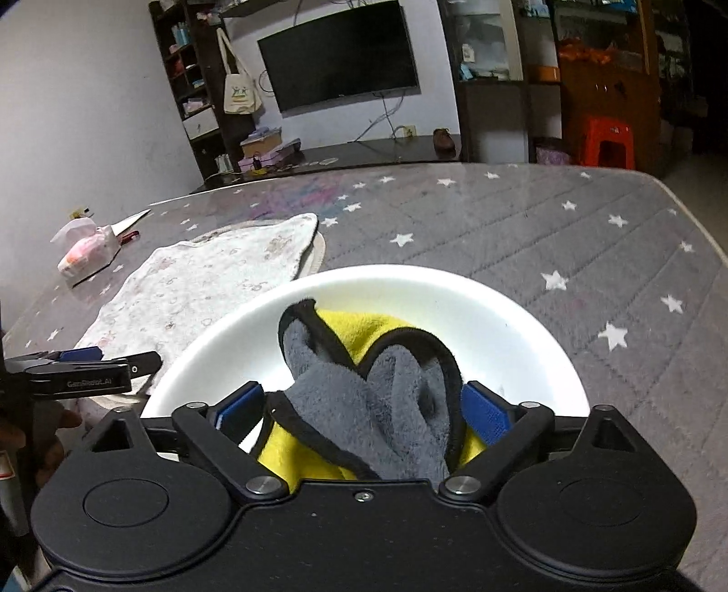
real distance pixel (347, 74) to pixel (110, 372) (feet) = 8
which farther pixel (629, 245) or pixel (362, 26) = pixel (362, 26)
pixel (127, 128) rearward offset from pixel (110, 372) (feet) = 5
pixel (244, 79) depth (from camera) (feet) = 7
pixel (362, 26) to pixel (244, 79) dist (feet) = 3
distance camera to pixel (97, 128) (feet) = 5
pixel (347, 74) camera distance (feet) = 6
